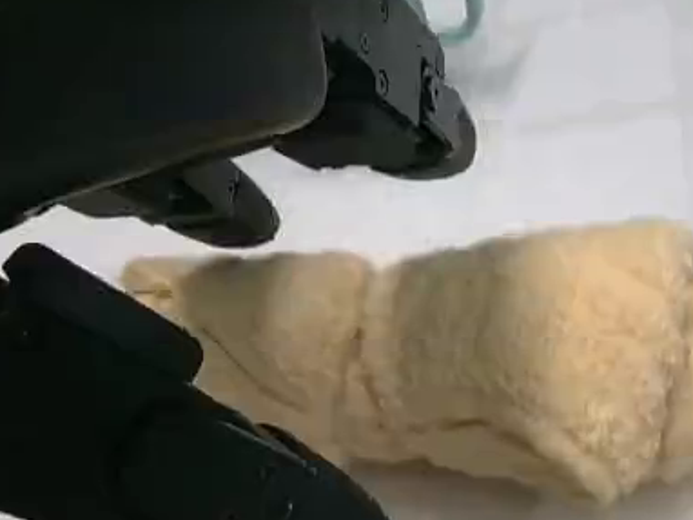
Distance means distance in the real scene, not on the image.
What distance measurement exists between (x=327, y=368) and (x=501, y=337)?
42 mm

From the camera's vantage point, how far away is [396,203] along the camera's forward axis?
298 millimetres

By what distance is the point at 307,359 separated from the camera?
0.17m

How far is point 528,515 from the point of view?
17.7 cm

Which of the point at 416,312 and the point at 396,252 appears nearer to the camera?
the point at 416,312

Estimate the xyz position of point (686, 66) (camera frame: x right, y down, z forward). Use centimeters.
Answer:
(13.6, -7.8, 28.9)

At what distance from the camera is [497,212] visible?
26.9cm

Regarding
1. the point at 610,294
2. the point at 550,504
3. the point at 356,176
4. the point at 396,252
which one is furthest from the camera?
the point at 356,176

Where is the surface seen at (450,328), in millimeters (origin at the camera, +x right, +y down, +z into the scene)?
(23, 15, 156)

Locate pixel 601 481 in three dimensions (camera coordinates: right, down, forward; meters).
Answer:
(0.051, 0.044, 0.140)

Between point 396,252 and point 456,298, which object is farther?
point 396,252

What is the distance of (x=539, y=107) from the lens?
30.9 centimetres

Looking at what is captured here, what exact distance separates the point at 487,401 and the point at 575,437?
0.02 metres

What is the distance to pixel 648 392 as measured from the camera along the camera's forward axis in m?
0.14

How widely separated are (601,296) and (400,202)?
0.16 meters

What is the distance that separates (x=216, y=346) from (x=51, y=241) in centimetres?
26.7

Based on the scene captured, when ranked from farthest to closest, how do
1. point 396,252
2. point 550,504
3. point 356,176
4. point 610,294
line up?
point 356,176 → point 396,252 → point 550,504 → point 610,294

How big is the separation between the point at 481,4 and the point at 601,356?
224 millimetres

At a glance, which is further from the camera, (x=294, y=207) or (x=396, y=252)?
(x=294, y=207)

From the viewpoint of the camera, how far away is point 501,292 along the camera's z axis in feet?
0.50

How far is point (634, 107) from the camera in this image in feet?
0.93

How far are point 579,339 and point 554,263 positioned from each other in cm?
1.7

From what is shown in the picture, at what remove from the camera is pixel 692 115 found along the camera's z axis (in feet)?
0.87
